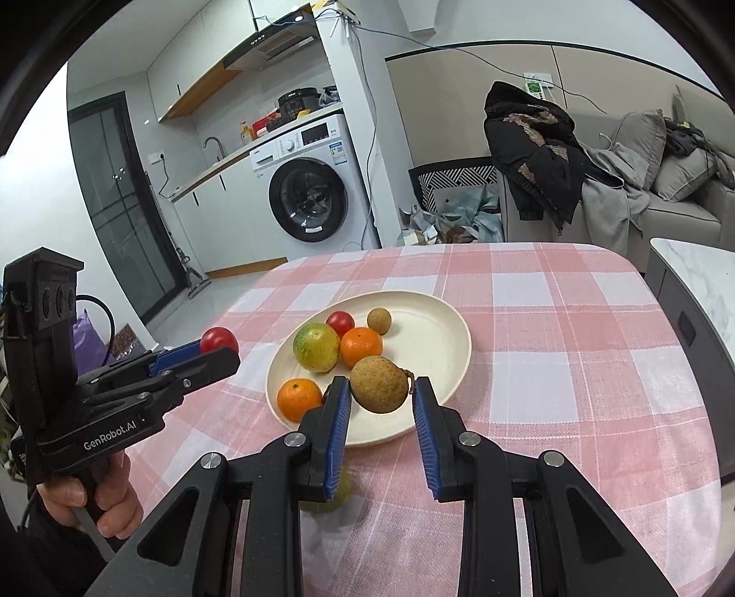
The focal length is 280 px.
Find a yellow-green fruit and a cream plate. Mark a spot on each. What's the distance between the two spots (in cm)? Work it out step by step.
Yellow-green fruit: pixel (315, 343), depth: about 25.2 cm
Cream plate: pixel (427, 339), depth: about 27.8 cm
Offset across the image: about 10.6 cm
Depth offset = 27.8 - 25.2 = 2.6 cm
Straight-line distance = sqrt(offset across the image^2 + depth offset^2) = sqrt(10.6^2 + 2.6^2) = 10.9 cm
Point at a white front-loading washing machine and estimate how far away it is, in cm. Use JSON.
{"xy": [307, 171], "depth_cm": 124.3}
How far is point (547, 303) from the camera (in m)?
0.28
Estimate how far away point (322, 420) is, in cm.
9.0
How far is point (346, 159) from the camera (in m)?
1.17
